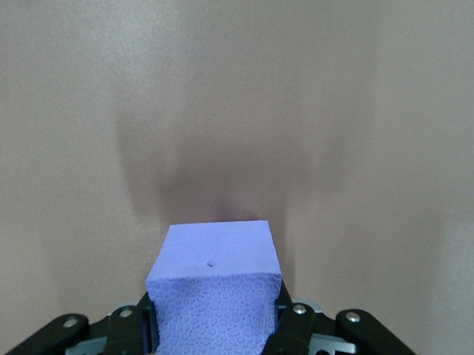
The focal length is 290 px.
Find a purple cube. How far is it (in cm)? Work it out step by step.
Location: (215, 277)
Endpoints: (147, 288), (280, 288)
Size in pixels = 280 - 147 = 133 px
Real size ≈ 5.4 cm
Distance from the camera = focal length × real size / size in pixels = 290 × 5.4 / 133 = 11.8 cm
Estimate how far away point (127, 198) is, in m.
0.17
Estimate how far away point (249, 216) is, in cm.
17.7
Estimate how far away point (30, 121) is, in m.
0.15
